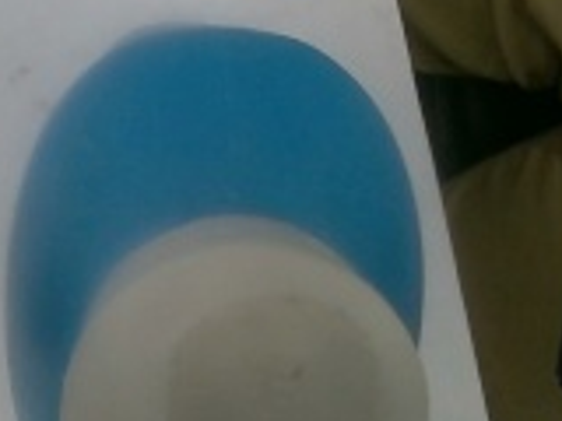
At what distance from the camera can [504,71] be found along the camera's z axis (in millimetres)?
447

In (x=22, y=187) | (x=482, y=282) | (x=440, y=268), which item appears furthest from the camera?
(x=482, y=282)

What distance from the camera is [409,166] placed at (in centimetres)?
26.4

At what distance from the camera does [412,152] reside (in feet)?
0.86

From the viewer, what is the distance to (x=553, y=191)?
449 millimetres

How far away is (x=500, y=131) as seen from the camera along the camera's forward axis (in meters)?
0.49

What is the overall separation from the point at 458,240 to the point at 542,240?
1.80 inches

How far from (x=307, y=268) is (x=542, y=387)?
42.4cm

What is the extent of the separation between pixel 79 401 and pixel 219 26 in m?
0.19

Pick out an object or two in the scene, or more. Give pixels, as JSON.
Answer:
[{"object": "blue bottle", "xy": [212, 166]}]

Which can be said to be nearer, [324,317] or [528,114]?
[324,317]

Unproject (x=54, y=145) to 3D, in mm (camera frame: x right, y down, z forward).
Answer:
(-73, -21, 238)

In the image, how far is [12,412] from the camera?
0.26 meters

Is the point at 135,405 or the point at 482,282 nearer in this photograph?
the point at 135,405

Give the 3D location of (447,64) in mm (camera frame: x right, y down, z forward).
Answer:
(92, -82, 448)

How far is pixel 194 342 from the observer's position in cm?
5.8

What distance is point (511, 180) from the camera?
0.46 metres

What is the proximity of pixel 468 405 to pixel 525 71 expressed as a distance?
223 mm
